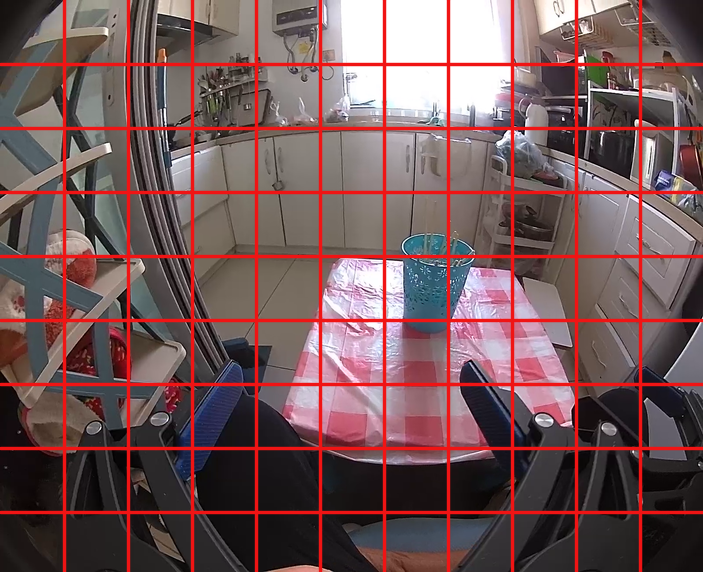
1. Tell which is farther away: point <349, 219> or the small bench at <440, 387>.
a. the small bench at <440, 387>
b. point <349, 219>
b
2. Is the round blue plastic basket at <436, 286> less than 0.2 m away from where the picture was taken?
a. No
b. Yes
a
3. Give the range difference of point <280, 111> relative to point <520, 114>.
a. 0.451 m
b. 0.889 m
a
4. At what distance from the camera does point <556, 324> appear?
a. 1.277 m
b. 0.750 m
b
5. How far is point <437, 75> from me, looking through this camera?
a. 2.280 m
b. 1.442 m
b
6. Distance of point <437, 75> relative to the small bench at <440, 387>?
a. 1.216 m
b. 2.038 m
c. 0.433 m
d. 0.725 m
b
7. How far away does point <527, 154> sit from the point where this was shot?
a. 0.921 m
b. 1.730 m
a
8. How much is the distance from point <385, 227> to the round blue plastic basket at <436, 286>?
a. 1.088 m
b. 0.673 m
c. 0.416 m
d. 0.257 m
a
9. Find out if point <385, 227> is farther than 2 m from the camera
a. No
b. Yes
a
